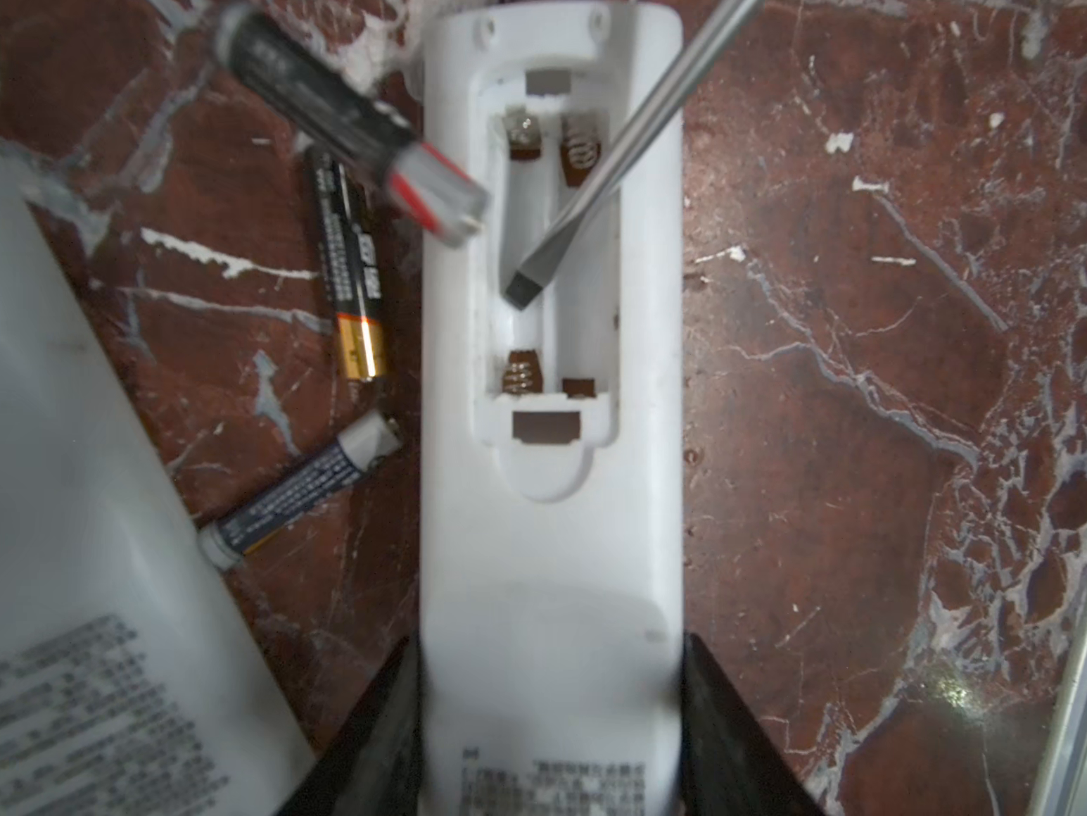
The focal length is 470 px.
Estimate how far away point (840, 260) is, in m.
0.13
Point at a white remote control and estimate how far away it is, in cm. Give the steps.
Location: (550, 556)
Edge pixels: (423, 407), (682, 407)
Size in the image = 682 - 423 = 259 px
Physical size ≈ 4.6 cm
Distance from the camera = focal length * physical size / size in the image = 470 * 4.6 / 259 = 8.3 cm
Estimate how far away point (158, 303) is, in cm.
9.5
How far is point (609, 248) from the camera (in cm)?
8.4
